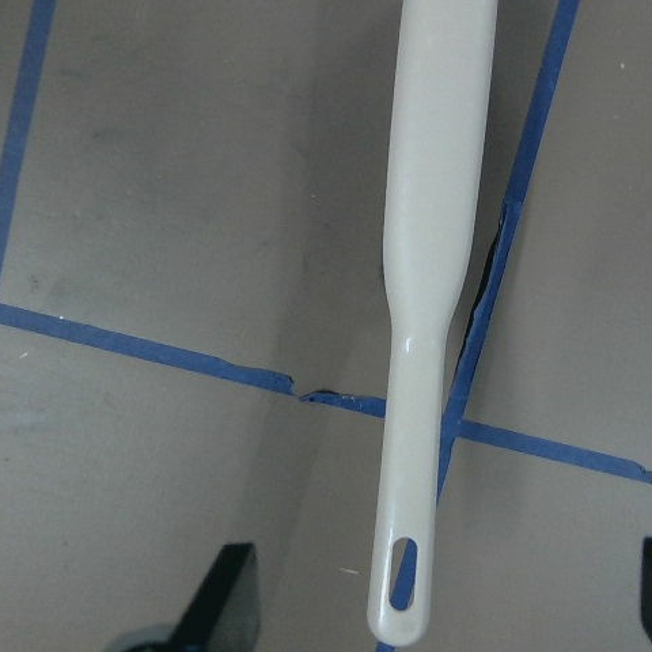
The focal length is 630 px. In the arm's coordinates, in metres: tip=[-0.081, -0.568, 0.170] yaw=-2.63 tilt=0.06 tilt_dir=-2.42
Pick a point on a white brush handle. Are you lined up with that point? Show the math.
White brush handle: pixel (446, 34)
Going straight down, the gripper lands at: (414, 447)
Gap right in the picture ≈ 0.015 m
Gap up in the picture ≈ 0.168 m
Picture right, in the arm's axes = (cos(yaw), sin(yaw)) = (cos(-2.63), sin(-2.63)) = (-0.872, -0.490)
Picture up, in the arm's axes = (-sin(yaw), cos(yaw)) = (0.490, -0.872)
Move = gap right · picture right + gap up · picture up = 0.015 · (-0.872, -0.490) + 0.168 · (0.490, -0.872) = (0.069, -0.154) m
Goal = tip + move = (-0.081, -0.568) + (0.069, -0.154) = (-0.012, -0.722) m
Length of the move = √(0.069² + (-0.154)²) = 0.169 m
Lined up (within 0.02 m)? 0.169 ≥ 0.02, so no
